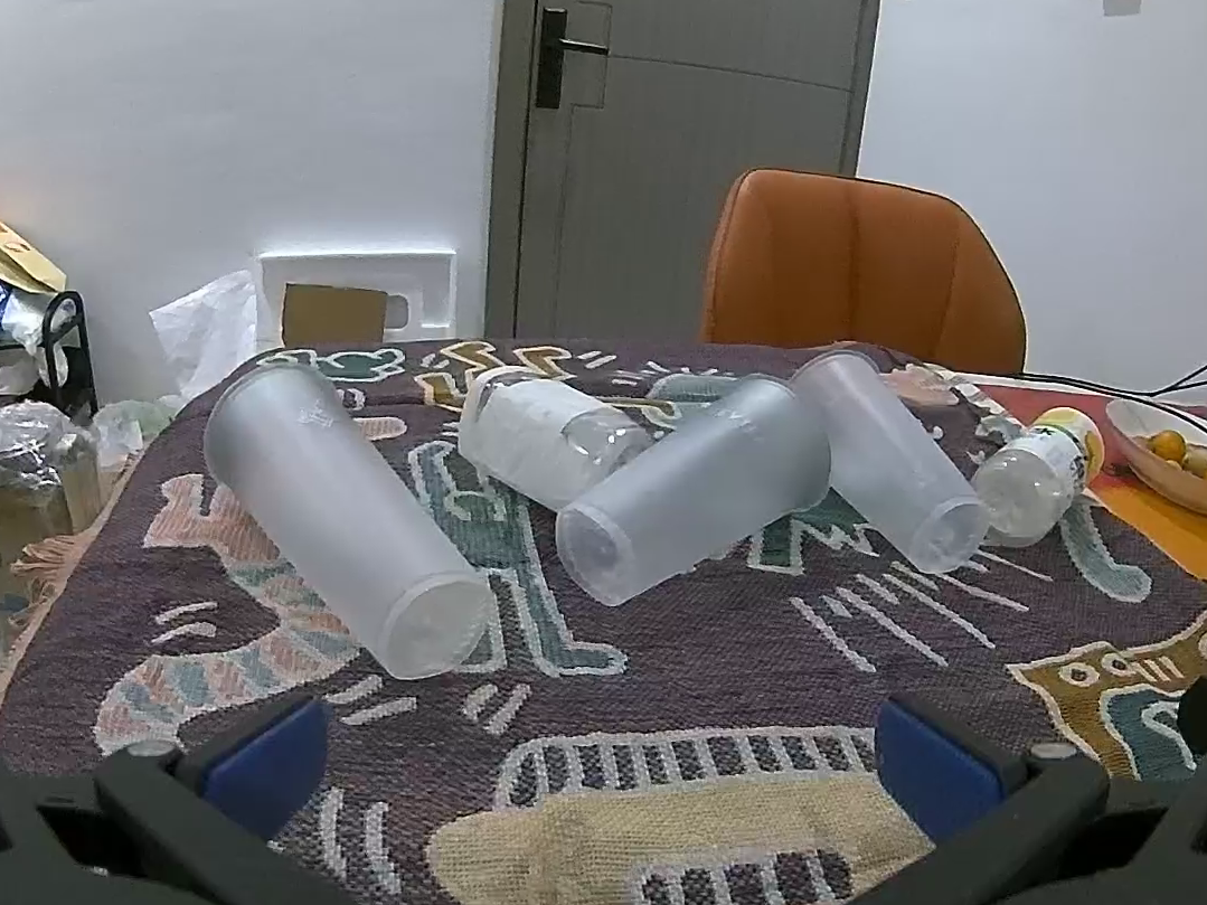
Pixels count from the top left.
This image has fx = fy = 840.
Would cropping away the right half of the photo leave the tall frosted cup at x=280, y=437 in it?
(1) no (2) yes
Answer: 2
Suppose the tall frosted cup gets nudged to the left in the picture; would it end up more centred?
(1) yes (2) no
Answer: 2
If the bottle at x=1026, y=488 gets towed away from the middle of the image, which side goes last, left or right?
(1) left (2) right
Answer: 1
